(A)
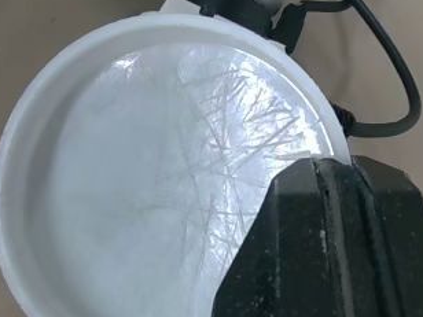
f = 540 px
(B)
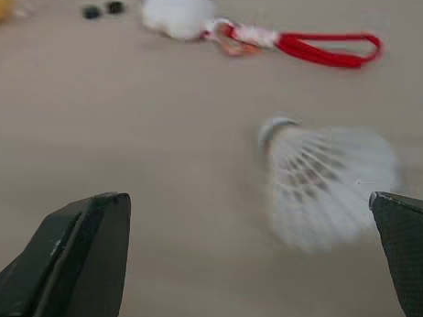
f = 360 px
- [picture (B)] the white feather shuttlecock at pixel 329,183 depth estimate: 18.3 centimetres
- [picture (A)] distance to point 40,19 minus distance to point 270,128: 15.1 centimetres
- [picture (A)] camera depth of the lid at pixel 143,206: 10.8 centimetres
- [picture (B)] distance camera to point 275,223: 17.3 centimetres
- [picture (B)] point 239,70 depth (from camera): 29.3 centimetres
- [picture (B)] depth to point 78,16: 41.4 centimetres
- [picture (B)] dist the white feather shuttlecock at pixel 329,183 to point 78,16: 35.8 centimetres
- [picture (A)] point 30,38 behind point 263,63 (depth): 15.0 centimetres
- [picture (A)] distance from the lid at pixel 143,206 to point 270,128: 2.9 centimetres
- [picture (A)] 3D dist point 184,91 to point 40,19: 17.5 centimetres
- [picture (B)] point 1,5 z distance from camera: 38.0 centimetres
